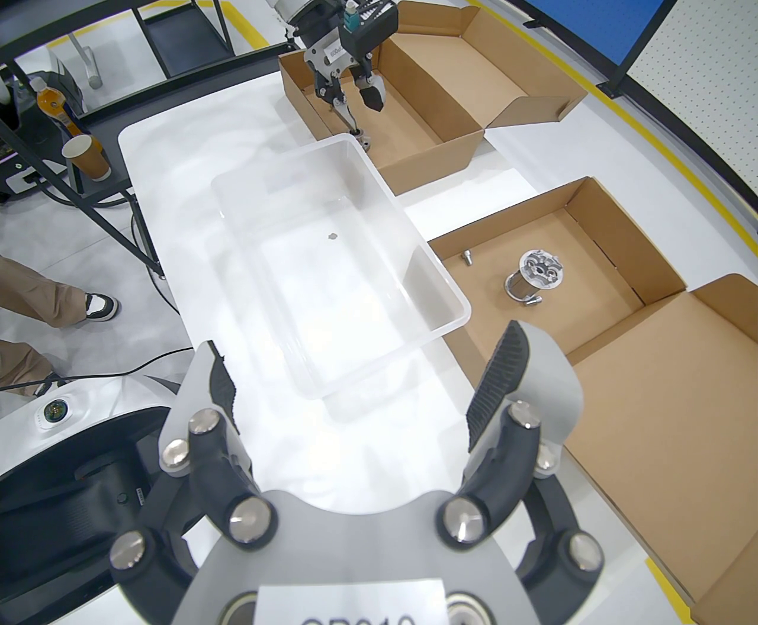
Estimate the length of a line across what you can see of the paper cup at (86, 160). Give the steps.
Physical span ≈ 7.6 cm
Edges: (78, 169), (101, 146)
Apparent span = √((101 - 78)² + (169 - 146)²) = 33 px
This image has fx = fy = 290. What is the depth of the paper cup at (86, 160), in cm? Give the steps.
Depth = focal length × physical span / apparent span = 290 × 7.6 / 33 = 66.8 cm
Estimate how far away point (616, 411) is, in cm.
27.7
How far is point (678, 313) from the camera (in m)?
0.328
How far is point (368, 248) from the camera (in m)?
0.420
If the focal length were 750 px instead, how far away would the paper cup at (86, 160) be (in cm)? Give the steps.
Depth = focal length × physical span / apparent span = 750 × 7.6 / 33 = 172.7 cm
